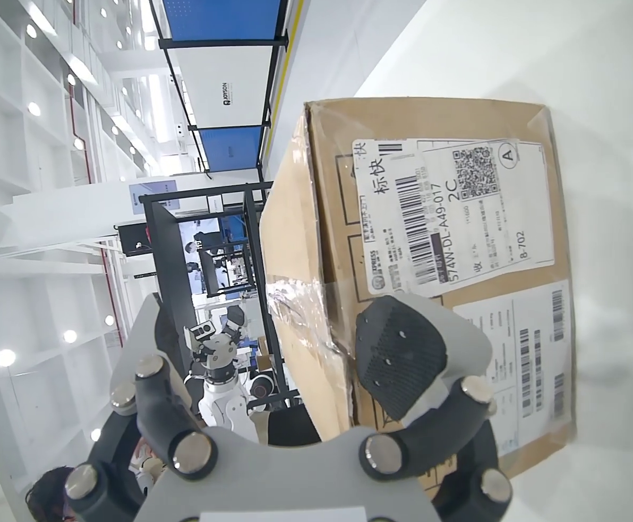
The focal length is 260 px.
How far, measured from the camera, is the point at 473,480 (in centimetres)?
6.2

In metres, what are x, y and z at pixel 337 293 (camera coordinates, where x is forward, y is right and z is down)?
(0.124, 0.010, 0.017)

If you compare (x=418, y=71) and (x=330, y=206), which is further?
(x=418, y=71)

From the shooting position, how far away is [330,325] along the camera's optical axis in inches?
5.00

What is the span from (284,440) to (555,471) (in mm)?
870

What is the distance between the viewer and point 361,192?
0.12 metres

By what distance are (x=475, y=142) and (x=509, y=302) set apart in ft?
0.30

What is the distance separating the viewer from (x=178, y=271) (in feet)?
3.11

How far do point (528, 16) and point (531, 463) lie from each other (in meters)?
0.29

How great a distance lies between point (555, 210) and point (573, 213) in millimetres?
11

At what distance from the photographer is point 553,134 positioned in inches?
6.20

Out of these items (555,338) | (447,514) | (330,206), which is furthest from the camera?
(555,338)

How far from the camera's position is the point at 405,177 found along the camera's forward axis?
13.0 cm

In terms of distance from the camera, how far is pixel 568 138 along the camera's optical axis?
0.15 m

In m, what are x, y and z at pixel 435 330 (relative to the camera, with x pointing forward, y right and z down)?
(0.079, 0.036, 0.021)

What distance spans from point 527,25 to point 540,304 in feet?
0.58

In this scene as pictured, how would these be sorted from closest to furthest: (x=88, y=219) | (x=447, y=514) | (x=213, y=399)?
(x=447, y=514), (x=213, y=399), (x=88, y=219)

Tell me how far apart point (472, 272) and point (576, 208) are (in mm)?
85

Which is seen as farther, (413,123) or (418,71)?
(418,71)

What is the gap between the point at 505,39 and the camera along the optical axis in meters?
0.17

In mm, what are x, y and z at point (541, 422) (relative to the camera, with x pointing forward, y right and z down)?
(159, 144, 103)

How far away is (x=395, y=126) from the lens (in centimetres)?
12.8

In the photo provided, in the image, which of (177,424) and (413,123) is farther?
(413,123)
